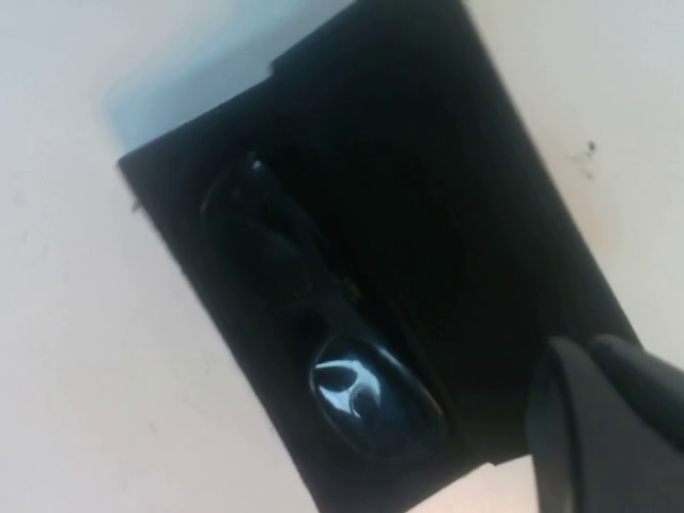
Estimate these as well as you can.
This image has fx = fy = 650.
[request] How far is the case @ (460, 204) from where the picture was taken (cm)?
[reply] Roughly 24.8 cm from the viewpoint.
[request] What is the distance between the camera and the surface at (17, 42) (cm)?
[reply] That's 26.9 cm.
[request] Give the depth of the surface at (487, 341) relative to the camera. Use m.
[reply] Its depth is about 0.256 m.
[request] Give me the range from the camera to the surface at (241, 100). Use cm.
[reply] It's about 26.1 cm away.
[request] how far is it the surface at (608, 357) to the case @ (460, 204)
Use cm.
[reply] They're about 14.6 cm apart.
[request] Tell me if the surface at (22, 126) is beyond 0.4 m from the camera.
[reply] no
